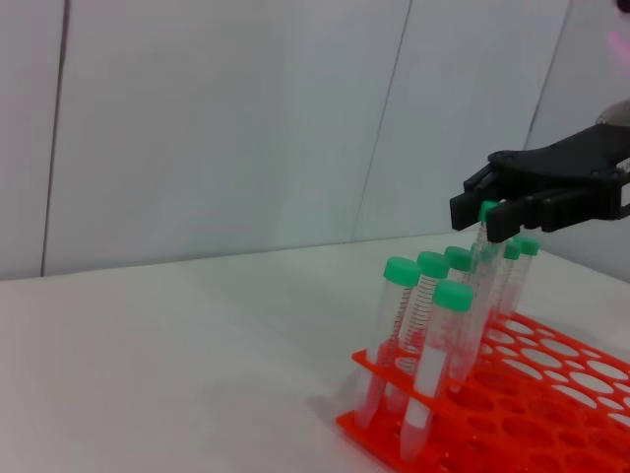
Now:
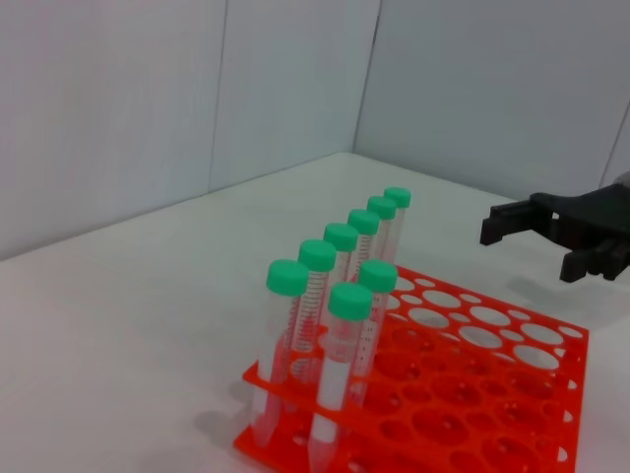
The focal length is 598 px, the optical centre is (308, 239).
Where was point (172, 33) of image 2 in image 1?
[343, 97]
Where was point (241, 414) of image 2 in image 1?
[348, 405]
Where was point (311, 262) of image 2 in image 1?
[425, 267]
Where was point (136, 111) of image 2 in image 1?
[302, 157]
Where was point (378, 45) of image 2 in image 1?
[537, 132]
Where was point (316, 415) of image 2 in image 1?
[411, 400]
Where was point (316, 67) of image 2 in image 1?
[471, 144]
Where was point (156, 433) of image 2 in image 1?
[273, 400]
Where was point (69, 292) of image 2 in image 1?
[224, 290]
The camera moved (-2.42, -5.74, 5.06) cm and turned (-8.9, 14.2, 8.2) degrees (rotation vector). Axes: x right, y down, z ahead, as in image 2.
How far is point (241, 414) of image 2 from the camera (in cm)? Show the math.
Match in image 1: (348, 405)
Lens distortion: small
Without the rotation = (348, 405) rotated by (8.9, -14.2, -8.2) degrees = (216, 313)
Shift in y = 313 - 414 = -101 px
Pixels from centre = 313 - 239 = 74 px
Depth = (focal length * move down - pixels from centre * move ahead) / shift = (598 * (-5.74) - 74 * 5.06) / (-101) = (-3432.52 - 374.44) / (-101) = -3806.96 / (-101) = 37.7 cm
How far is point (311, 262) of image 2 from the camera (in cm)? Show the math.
Match in image 1: (425, 267)
Lens distortion: small
Without the rotation = (425, 267) rotated by (8.9, -14.2, -8.2) degrees = (272, 168)
Shift in y = 168 - 262 = -94 px
Pixels from centre = 168 - 239 = -71 px
Depth = (focal length * move down - pixels from centre * move ahead) / shift = (598 * (-5.74) - (-71) * 5.06) / (-94) = (-3432.52 - (-359.26)) / (-94) = -3073.26 / (-94) = 32.7 cm
